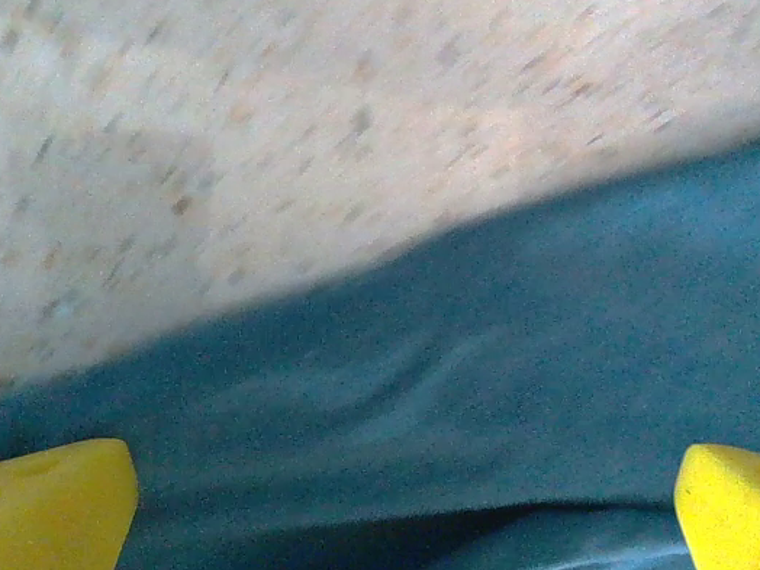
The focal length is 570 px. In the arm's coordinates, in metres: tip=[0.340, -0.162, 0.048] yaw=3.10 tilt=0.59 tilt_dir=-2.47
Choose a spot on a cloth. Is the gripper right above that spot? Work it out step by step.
Cloth: at (451, 428)
Where the gripper would land: (338, 411)
Error right in the image ~ 0.028 m
Error up in the image ~ -0.010 m
Image right, in the arm's axes = (cos(yaw), sin(yaw)) = (cos(3.10), sin(3.10)) = (-0.999, 0.042)
Image up, in the arm's axes = (-sin(yaw), cos(yaw)) = (-0.042, -0.999)
Move = error right * image right + error up * image up = 0.028 * (-0.999, 0.042) + (-0.010) * (-0.042, -0.999) = (-0.028, 0.011) m
Goal = tip + move = (0.340, -0.162) + (-0.028, 0.011) = (0.312, -0.151) m
Length of the move = sqrt((-0.028)**2 + 0.011**2) = 0.030 m
Lined up (within 0.02 m)? 0.030 >= 0.02, so no
